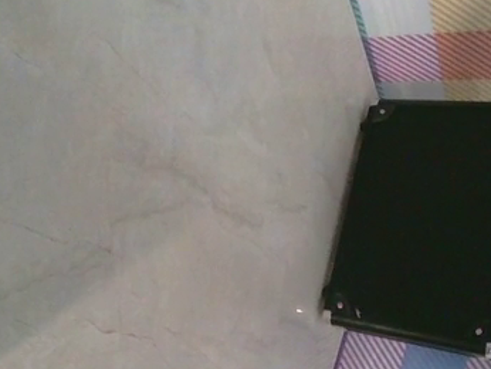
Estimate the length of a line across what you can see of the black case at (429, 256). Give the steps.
Actual size ~ 29.5 cm
Opposite edges: (411, 341), (463, 102)
Size in pixels = sqrt((463 - 411)**2 + (341 - 102)**2) = 245 px
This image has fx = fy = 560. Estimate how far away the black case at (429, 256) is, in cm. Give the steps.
Depth = focal length * actual size / size in pixels = 560 * 29.5 / 245 = 67.4 cm
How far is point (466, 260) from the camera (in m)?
0.622
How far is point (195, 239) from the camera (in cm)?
43.7
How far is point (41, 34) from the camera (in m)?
0.290
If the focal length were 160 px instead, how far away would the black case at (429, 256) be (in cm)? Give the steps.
Depth = focal length * actual size / size in pixels = 160 * 29.5 / 245 = 19.3 cm
